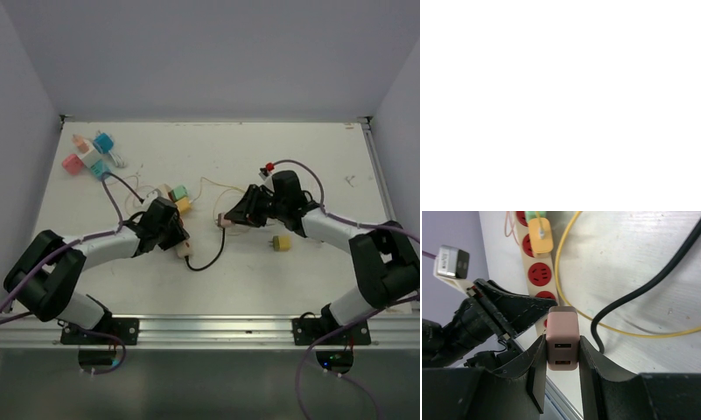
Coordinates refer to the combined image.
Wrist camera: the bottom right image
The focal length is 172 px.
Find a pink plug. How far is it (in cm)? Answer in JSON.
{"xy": [561, 342], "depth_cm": 12.8}
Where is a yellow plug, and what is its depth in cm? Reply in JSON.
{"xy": [540, 233], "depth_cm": 21.5}
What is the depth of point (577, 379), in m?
0.32
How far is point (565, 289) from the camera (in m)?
0.28
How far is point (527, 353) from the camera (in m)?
0.10
